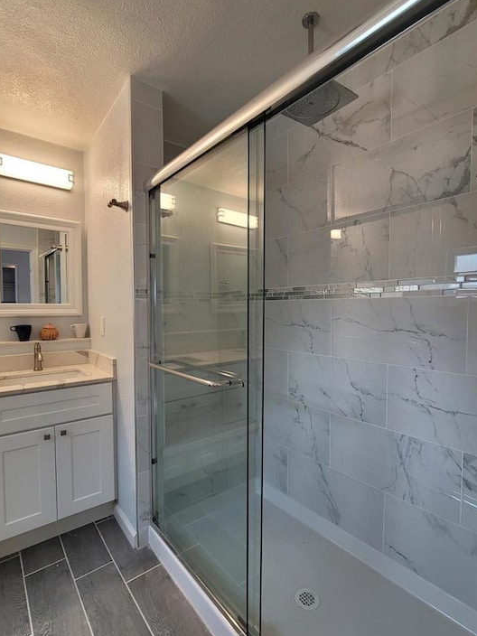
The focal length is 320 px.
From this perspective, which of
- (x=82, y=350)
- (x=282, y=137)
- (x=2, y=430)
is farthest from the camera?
(x=82, y=350)

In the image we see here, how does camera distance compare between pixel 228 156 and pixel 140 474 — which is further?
pixel 140 474

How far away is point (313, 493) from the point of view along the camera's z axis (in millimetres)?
1861

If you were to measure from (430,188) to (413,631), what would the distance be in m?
1.78

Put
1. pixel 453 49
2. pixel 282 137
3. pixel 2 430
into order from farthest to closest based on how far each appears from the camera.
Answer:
pixel 282 137
pixel 2 430
pixel 453 49

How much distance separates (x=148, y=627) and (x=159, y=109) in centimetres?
244

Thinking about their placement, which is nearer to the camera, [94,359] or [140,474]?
[140,474]

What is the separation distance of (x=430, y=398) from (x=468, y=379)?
0.56 ft

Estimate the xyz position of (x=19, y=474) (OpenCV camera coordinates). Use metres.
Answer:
(-1.14, 0.81, 1.64)

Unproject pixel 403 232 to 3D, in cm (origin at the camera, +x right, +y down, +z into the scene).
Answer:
(73, -37, 142)

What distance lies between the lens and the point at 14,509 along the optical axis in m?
1.62

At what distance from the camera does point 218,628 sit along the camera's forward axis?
1230mm

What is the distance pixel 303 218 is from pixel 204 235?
0.63 meters

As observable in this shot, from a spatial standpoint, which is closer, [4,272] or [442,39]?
[442,39]

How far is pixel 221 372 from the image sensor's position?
144 cm

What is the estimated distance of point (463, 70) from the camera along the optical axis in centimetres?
122

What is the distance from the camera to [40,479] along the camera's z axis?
5.58 ft

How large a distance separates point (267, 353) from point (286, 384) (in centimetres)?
24

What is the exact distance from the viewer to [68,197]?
2.33m

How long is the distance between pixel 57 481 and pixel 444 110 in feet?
8.32

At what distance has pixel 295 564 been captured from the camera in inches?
62.3

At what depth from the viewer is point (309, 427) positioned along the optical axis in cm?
188

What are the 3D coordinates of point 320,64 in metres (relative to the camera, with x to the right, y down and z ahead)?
(0.21, -0.66, 0.85)
